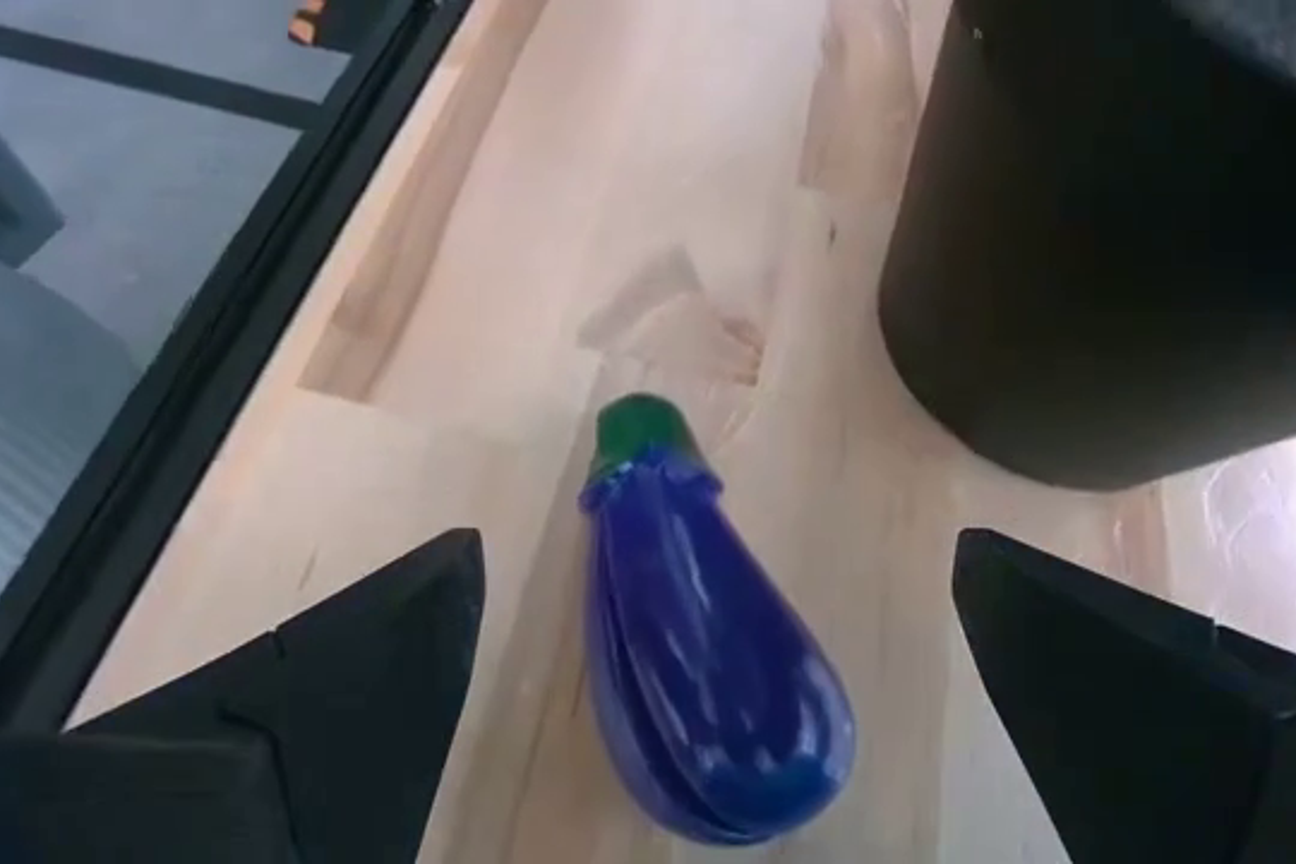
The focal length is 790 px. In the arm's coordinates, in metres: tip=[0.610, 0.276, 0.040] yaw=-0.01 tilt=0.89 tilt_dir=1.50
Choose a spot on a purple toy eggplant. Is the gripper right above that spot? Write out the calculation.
Purple toy eggplant: at (702, 654)
Where the gripper would land: (731, 582)
Offset right in the image ≈ -0.005 m
Offset up in the image ≈ -0.010 m
Image right, in the arm's axes = (cos(yaw), sin(yaw)) = (cos(-0.01), sin(-0.01)) = (1.000, -0.010)
Image up, in the arm's axes = (-sin(yaw), cos(yaw)) = (0.010, 1.000)
Move = offset right × image right + offset up × image up = -0.005 × (1.000, -0.010) + (-0.010) × (0.010, 1.000) = (-0.005, -0.010) m
Target = tip + move = (0.610, 0.276) + (-0.005, -0.010) = (0.605, 0.266) m
Distance to move = √((-0.005)² + (-0.010)²) = 0.011 m
Lined up (within 0.02 m)? 0.011 < 0.02, so yes
